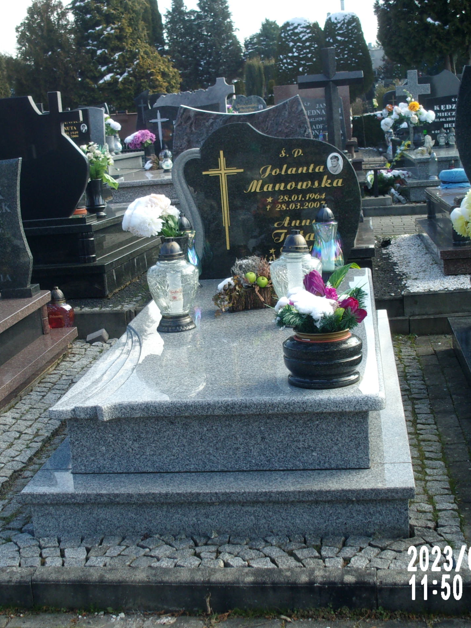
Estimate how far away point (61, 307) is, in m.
6.179
